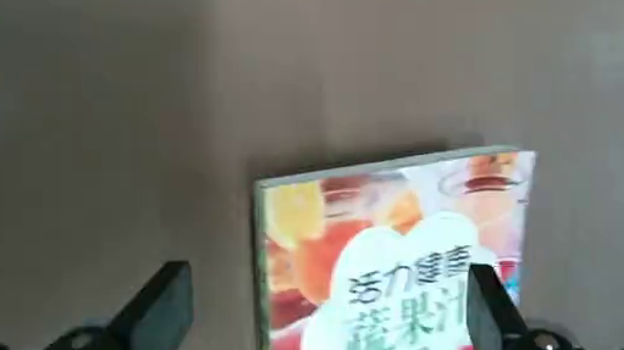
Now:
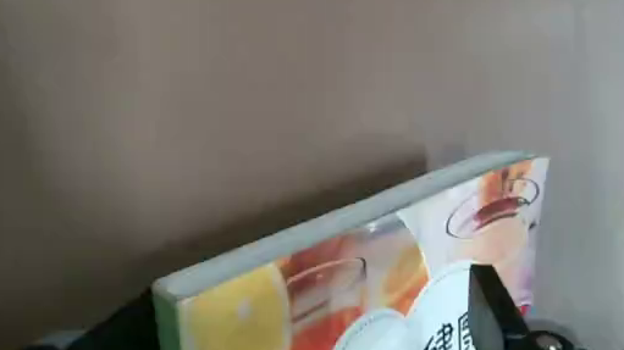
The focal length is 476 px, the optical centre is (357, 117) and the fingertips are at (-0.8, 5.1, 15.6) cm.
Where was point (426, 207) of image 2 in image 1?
[423, 170]
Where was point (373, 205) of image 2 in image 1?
[391, 159]
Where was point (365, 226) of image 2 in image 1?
[378, 172]
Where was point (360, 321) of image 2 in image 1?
[370, 230]
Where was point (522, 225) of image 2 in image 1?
[509, 198]
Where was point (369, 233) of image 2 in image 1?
[379, 177]
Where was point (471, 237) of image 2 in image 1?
[461, 197]
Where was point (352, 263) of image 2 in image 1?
[367, 193]
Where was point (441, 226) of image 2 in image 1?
[434, 184]
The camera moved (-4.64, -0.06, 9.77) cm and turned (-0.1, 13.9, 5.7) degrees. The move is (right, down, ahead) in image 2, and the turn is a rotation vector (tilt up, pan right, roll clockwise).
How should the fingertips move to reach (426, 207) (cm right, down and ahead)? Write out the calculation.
Same point in image 1: (423, 170)
Lens distortion: small
Without the rotation = (423, 170) rotated by (0.1, -13.9, -5.7) degrees = (312, 168)
Disparity in x = 312 − 426 = -114 px
Pixels from centre = 312 − 357 = -45 px
Depth = (focal length × move right − pixels from centre × move ahead) ÷ disparity = (476 × (-4.64) − (-45) × 9.77) ÷ (-114) = (-2208.64 − (-439.65)) ÷ (-114) = -1768.99 ÷ (-114) = 15.5 cm
Right of the camera = (x − centre x) × depth ÷ focal length = (426 − 357) × 15.5 ÷ 476 = 2.2 cm
Down from the camera = (y − centre y) × depth ÷ focal length = (207 − 117) × 15.5 ÷ 476 = 2.9 cm
Offset = (right, down, depth) − fingertips = (2.2, 2.9, 15.5) − (-0.8, 5.1, 15.6) = (3.0, -2.2, -0.1) cm
Is that point where the fingertips would close? no
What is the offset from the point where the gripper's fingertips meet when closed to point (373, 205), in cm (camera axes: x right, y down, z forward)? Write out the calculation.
Same point in image 1: (391, 159)
Lens distortion: small
Without the rotation = (391, 159) rotated by (0.1, -13.9, -5.7) degrees = (279, 161)
Disparity in x = 279 − 373 = -94 px
Pixels from centre = 279 − 357 = -78 px
Depth = (focal length × move right − pixels from centre × move ahead) ÷ disparity = (476 × (-4.64) − (-78) × 9.77) ÷ (-94) = (-2208.64 − (-762.06)) ÷ (-94) = -1446.58 ÷ (-94) = 15.4 cm
Right of the camera = (x − centre x) × depth ÷ focal length = (373 − 357) × 15.4 ÷ 476 = 0.5 cm
Down from the camera = (y − centre y) × depth ÷ focal length = (205 − 117) × 15.4 ÷ 476 = 2.8 cm
Offset = (right, down, depth) − fingertips = (0.5, 2.8, 15.4) − (-0.8, 5.1, 15.6) = (1.3, -2.3, -0.2) cm
Is that point where the fingertips would close? no
